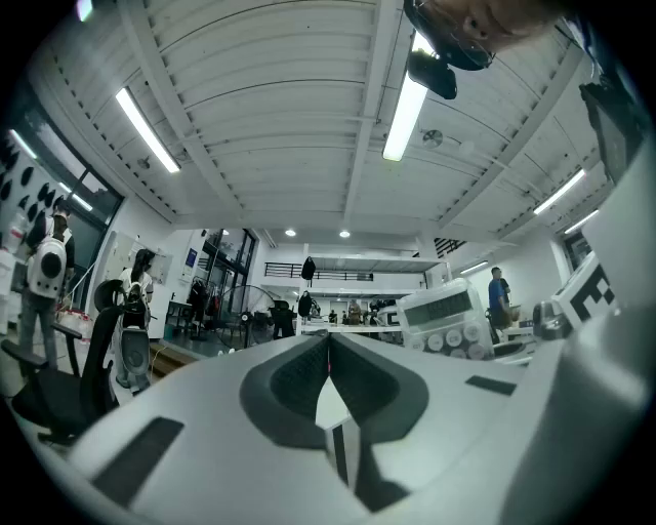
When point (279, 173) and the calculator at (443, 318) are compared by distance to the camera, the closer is the calculator at (443, 318).
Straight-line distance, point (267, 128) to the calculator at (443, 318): 2.0m.
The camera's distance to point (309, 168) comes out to 1.8m.
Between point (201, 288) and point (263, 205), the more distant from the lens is point (201, 288).
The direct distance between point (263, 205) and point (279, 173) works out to 0.8m.
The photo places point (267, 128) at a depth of 1.3m.
